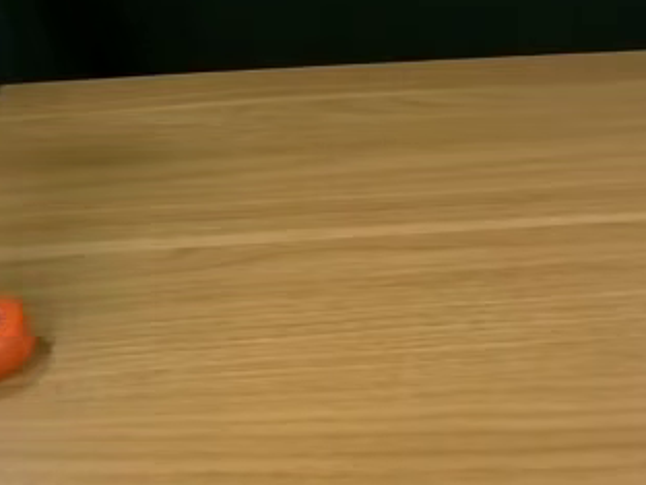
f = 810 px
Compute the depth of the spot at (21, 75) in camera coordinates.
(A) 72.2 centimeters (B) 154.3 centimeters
A
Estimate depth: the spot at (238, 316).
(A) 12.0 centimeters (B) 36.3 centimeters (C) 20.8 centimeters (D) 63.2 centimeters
B
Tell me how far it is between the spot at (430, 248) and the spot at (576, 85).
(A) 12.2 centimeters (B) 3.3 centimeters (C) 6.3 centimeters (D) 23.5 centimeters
D
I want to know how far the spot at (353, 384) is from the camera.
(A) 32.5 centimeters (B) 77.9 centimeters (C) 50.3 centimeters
A
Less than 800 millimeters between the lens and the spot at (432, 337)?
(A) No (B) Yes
B
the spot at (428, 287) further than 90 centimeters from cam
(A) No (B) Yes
A
